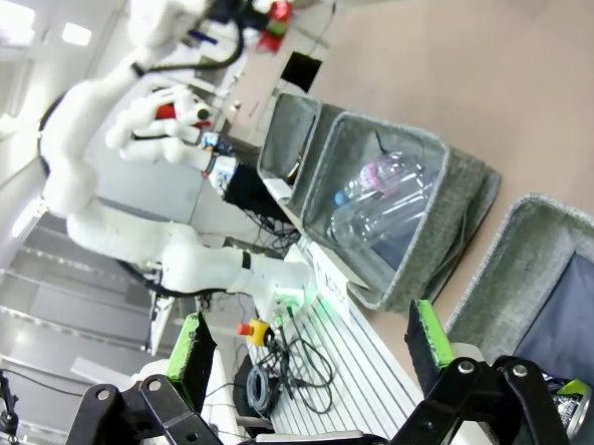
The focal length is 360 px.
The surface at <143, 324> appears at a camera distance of 12.6 ft.
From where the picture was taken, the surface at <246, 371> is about 3.9 ft away.
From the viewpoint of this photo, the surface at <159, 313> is 7.8 ft away.
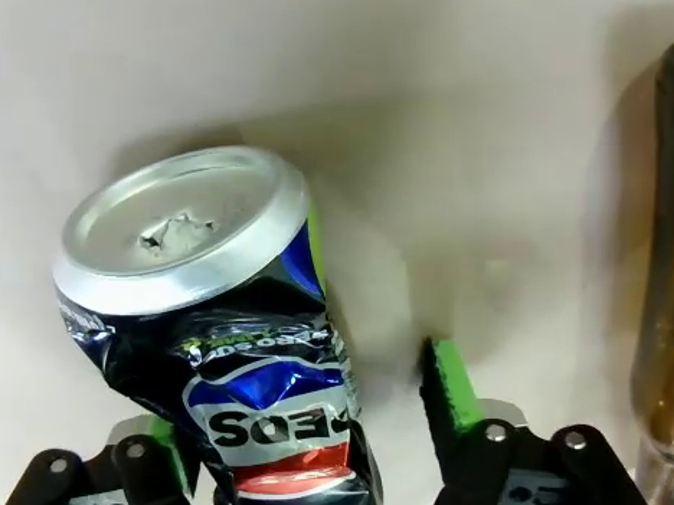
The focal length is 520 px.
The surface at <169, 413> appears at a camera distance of 0.3 ft.
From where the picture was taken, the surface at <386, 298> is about 0.5 ft away.
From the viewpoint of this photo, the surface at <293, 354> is 0.3 ft away.
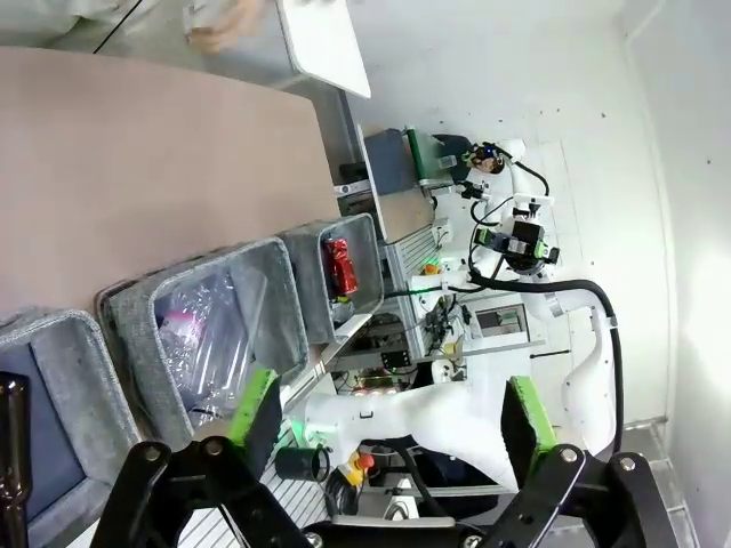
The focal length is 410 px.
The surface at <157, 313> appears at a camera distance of 1.6 ft.
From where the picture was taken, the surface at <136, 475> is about 0.3 ft away.
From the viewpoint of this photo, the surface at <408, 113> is 11.3 ft away.
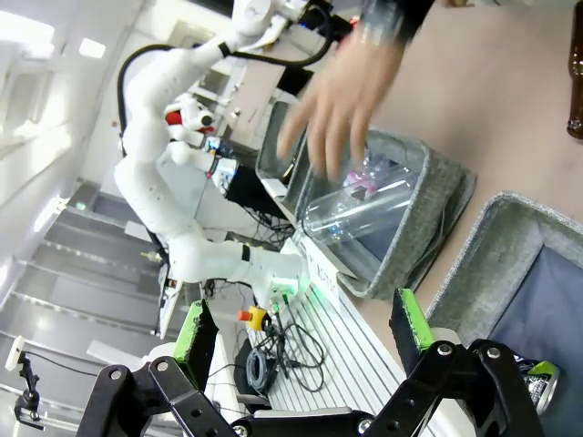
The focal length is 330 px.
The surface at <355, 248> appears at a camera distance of 1.9 ft.
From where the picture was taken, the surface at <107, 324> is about 10.9 ft away.
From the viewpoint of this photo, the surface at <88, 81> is 12.0 ft away.
